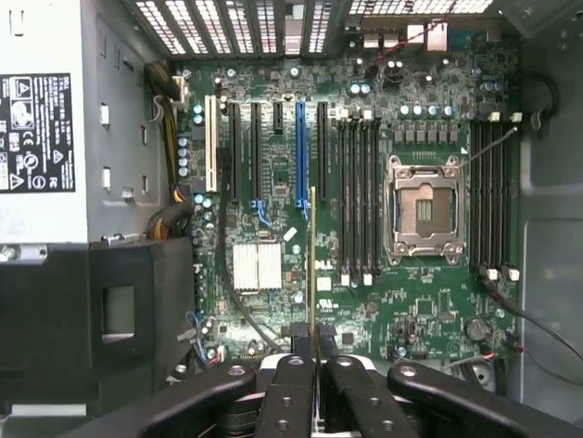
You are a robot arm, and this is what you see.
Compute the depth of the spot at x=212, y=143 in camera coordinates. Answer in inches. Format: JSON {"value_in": 12.9}
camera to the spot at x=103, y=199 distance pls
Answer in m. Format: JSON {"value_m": 0.218}
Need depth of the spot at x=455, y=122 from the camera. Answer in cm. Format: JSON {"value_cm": 34.4}
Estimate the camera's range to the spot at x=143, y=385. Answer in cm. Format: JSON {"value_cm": 22.8}
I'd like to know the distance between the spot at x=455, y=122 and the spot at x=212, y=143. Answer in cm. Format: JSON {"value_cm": 22.7}
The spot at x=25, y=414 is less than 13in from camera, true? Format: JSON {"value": true}
